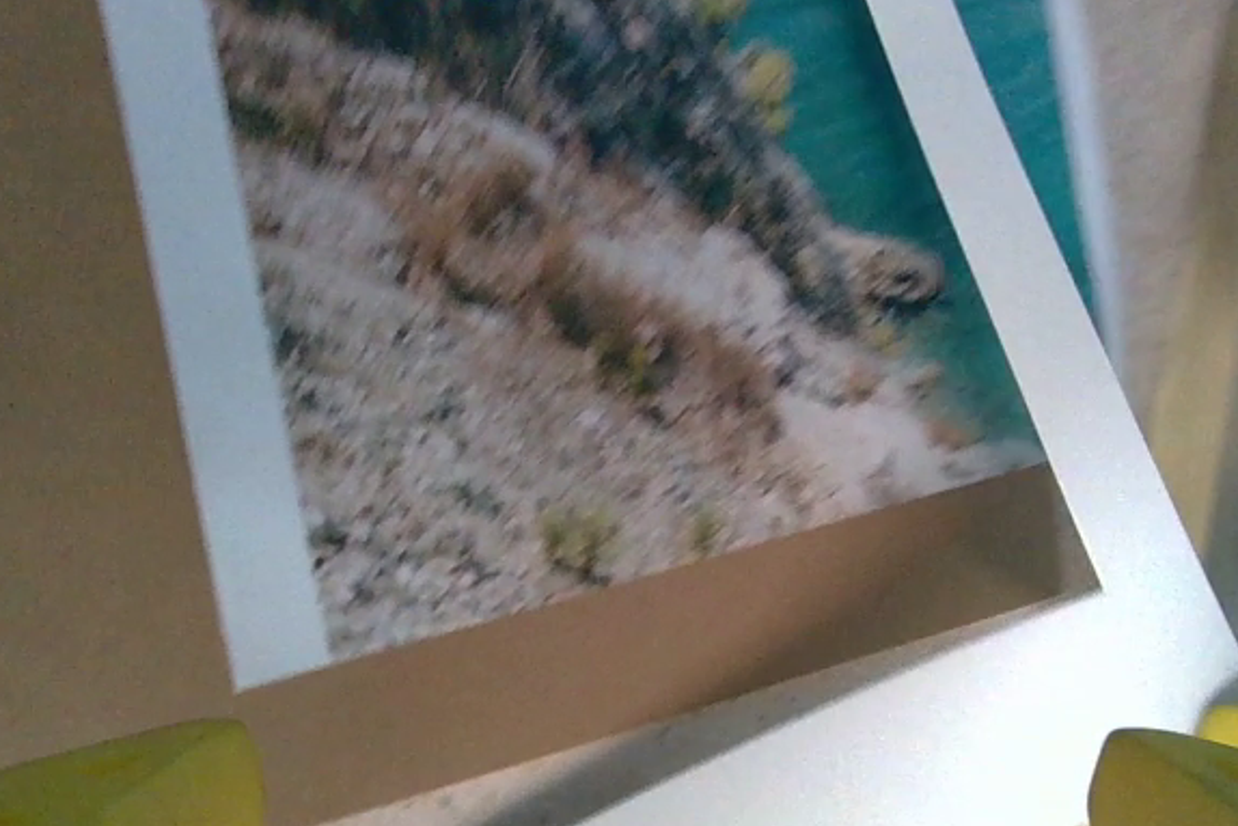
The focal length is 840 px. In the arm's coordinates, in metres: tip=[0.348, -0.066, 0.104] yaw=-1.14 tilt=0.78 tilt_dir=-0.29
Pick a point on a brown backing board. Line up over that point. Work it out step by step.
Brown backing board: at (95, 641)
Spot straight below the gripper: (428, 665)
Offset right in the picture: about -0.057 m
Offset up in the picture: about 0.008 m
Picture right, in the arm's axes = (cos(yaw), sin(yaw)) = (cos(-1.14), sin(-1.14)) = (0.418, -0.909)
Picture up, in the arm's axes = (-sin(yaw), cos(yaw)) = (0.909, 0.418)
Move = offset right * picture right + offset up * picture up = -0.057 * (0.418, -0.909) + 0.008 * (0.909, 0.418) = (-0.017, 0.055) m
New position = tip + move = (0.348, -0.066) + (-0.017, 0.055) = (0.331, -0.011) m
Distance to move = sqrt((-0.017)^2 + 0.055^2) = 0.058 m
Already lined up (within 0.02 m)? 0.058 >= 0.02, so no
